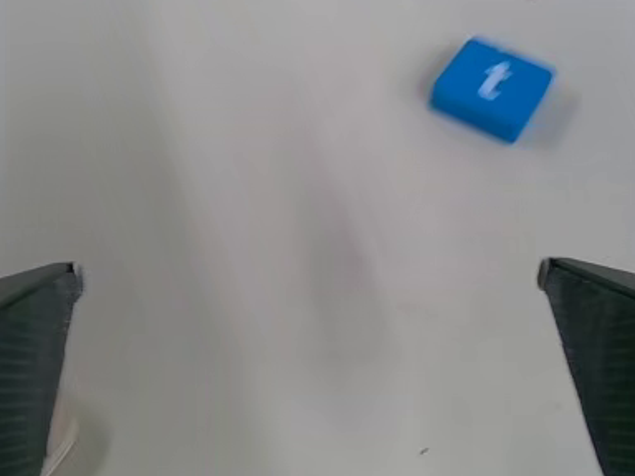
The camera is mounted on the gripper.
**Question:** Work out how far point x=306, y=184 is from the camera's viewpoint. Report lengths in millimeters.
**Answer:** 196 millimeters

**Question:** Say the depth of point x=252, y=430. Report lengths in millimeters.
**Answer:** 157 millimeters

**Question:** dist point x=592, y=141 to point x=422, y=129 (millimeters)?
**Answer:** 51 millimeters

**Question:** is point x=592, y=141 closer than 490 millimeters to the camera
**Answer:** yep

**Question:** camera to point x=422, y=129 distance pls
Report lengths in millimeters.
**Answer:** 205 millimeters

